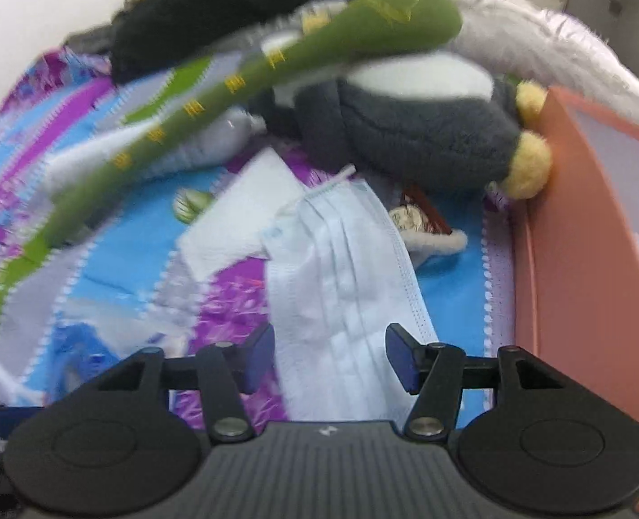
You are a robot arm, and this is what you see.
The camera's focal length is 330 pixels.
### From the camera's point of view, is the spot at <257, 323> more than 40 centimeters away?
No

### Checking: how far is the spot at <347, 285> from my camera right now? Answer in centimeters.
19.3 centimeters

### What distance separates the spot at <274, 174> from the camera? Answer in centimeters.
27.1 centimeters

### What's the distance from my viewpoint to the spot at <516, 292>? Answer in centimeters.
21.5 centimeters

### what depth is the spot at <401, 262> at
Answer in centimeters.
20.3 centimeters

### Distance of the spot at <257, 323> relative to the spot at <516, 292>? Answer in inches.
7.2 inches

